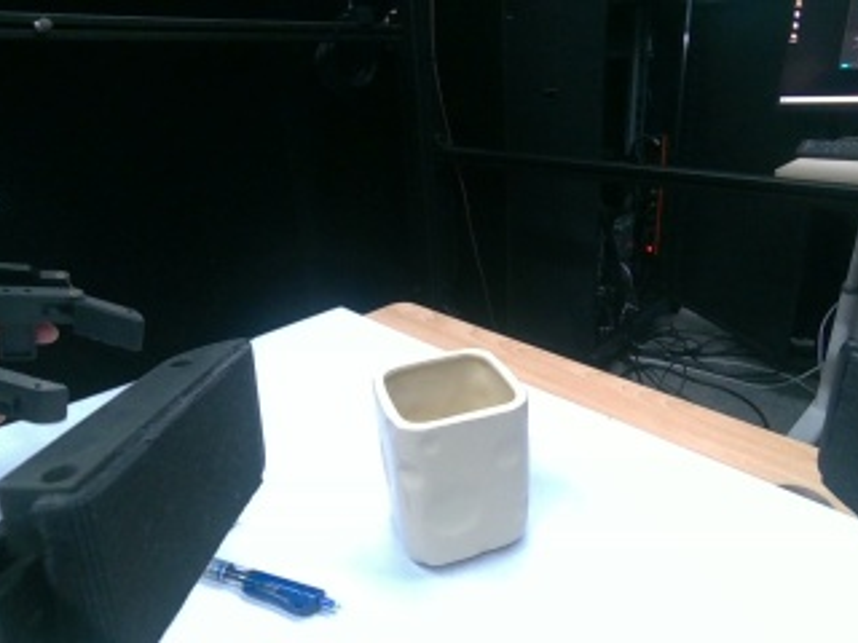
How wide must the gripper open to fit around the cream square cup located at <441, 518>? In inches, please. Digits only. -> 3.2
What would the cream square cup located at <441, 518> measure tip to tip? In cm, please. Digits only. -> 12.6
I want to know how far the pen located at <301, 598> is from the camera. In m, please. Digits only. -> 0.334
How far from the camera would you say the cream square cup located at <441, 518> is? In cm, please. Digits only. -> 33.6
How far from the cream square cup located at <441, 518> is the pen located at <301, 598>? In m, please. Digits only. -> 0.092
